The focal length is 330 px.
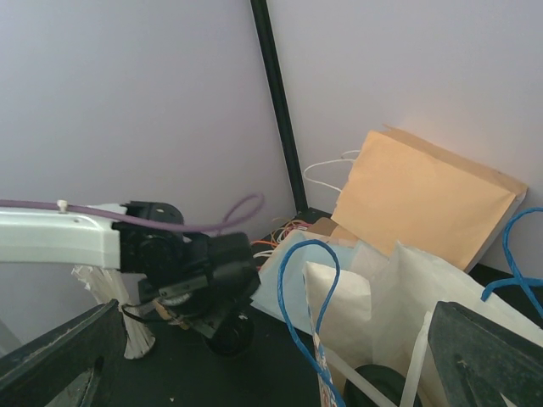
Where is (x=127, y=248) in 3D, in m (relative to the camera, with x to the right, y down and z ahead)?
(-0.144, 0.045, 0.340)

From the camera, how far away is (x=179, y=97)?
0.781 m

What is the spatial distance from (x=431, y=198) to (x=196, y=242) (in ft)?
1.364

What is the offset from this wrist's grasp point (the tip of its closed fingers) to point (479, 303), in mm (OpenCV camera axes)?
(190, 57, 204)

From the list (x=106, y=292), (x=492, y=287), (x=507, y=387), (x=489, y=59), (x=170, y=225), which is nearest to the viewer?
(x=507, y=387)

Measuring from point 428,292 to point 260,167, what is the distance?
2.220 feet

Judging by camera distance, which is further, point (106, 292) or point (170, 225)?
point (106, 292)

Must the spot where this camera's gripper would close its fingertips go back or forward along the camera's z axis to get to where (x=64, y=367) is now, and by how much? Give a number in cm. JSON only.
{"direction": "back", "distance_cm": 2.7}

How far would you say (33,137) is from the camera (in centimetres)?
62.3

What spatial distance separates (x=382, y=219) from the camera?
64.2 centimetres

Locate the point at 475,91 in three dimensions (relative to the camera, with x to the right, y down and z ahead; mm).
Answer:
(352, -191, 558)

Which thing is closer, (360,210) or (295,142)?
(360,210)

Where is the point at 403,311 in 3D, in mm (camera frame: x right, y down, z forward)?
(169, 133, 411)

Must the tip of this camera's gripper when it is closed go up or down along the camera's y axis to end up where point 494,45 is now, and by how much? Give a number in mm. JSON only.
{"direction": "up", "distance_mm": 280}

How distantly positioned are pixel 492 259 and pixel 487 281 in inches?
1.90

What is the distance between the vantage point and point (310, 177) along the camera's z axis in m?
1.018

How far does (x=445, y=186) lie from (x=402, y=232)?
0.377 ft

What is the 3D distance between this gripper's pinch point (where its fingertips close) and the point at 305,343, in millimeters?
567

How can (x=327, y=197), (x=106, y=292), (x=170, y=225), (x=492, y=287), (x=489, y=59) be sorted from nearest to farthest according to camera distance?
(x=492, y=287), (x=170, y=225), (x=489, y=59), (x=106, y=292), (x=327, y=197)

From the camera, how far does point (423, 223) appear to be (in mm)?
590

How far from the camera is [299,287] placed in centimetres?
68.2

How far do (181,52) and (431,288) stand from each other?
70.4 centimetres

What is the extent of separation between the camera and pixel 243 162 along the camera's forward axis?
3.077 ft

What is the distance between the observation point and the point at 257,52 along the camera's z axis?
88.4 centimetres

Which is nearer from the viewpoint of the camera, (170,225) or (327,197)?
(170,225)

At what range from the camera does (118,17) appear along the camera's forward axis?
662 mm

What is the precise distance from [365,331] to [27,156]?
2.178 ft
